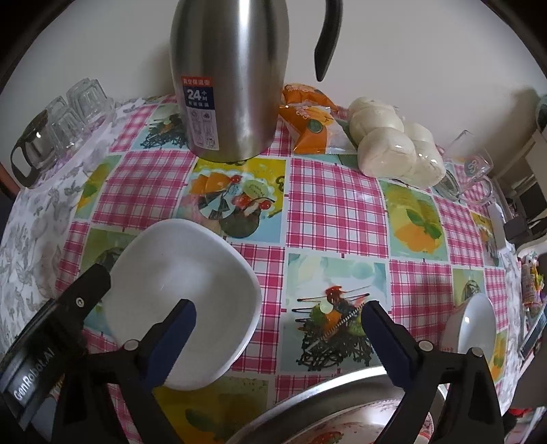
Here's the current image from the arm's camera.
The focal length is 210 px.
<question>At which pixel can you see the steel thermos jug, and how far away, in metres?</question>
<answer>(225, 85), 0.150 meters</answer>
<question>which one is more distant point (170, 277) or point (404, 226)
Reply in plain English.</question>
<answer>Depth comparison of point (170, 277) and point (404, 226): the farther is point (404, 226).</answer>
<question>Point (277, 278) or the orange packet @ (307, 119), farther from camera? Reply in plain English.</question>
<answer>Between point (277, 278) and the orange packet @ (307, 119), the one lying at greater depth is the orange packet @ (307, 119).</answer>
